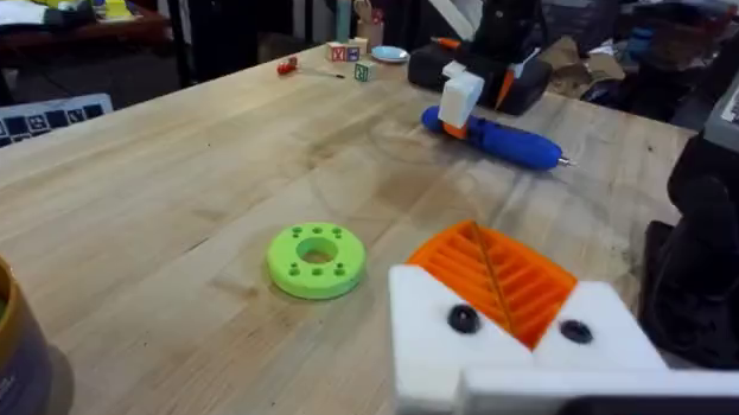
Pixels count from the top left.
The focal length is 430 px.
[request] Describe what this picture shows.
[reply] A robot gripper with orange ribbed fingers is over a wooden table that holds a lime green ring with holes, a blue tool held by another gripper, and some small letter blocks.
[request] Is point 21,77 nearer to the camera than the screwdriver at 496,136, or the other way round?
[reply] screwdriver at 496,136
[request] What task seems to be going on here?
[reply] Robot arms handling a tool at a table
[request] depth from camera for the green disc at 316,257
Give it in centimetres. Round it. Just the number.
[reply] 41
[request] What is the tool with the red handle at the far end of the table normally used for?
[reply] Turning screws
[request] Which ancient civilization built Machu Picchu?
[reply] The Inca
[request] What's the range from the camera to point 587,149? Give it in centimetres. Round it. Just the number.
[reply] 69
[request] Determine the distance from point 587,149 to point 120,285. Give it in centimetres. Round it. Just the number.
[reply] 66
